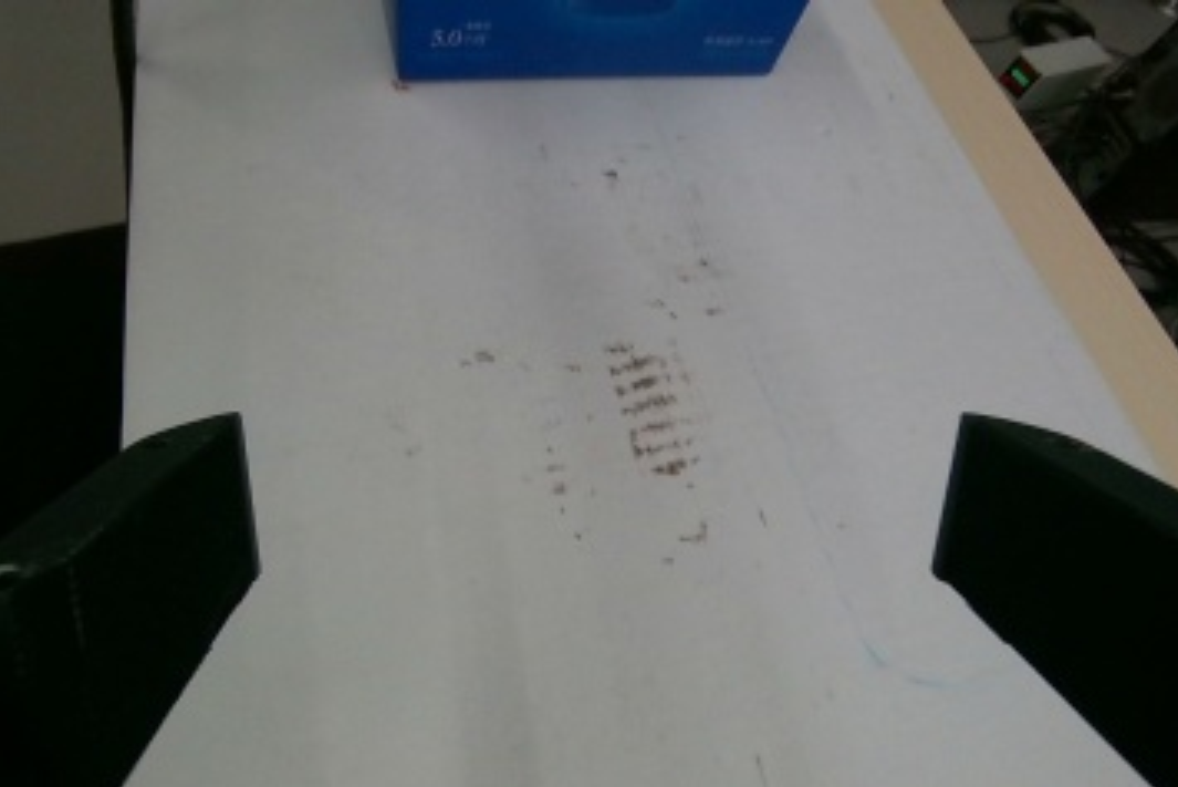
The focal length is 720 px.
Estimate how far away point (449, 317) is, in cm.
35.9
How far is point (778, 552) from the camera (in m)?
0.327
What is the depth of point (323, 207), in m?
0.379
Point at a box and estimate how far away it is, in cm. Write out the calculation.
Position in the image: (592, 41)
Opposite edges: (393, 41), (784, 41)
Apparent size = 784 − 393 = 391 px
True size ≈ 24.2 cm
Depth = focal length × true size ÷ apparent size = 720 × 24.2 ÷ 391 = 44.6 cm
